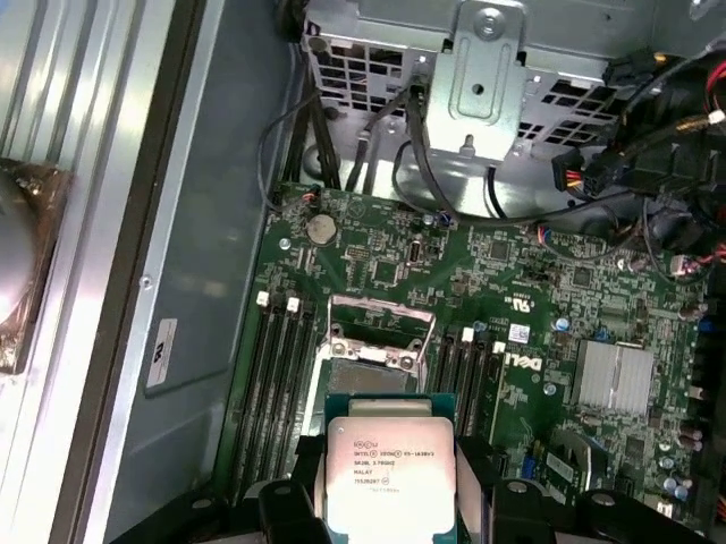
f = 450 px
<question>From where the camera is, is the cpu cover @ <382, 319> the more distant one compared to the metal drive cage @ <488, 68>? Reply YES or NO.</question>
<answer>YES.</answer>
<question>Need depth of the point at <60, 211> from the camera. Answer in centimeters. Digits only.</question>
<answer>33.7</answer>
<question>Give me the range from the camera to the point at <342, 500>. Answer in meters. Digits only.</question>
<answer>0.147</answer>
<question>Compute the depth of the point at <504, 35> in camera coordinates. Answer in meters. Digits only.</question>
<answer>0.235</answer>
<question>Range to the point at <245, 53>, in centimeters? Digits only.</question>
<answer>21.7</answer>
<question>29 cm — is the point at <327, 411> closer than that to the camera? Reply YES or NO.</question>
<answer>YES.</answer>
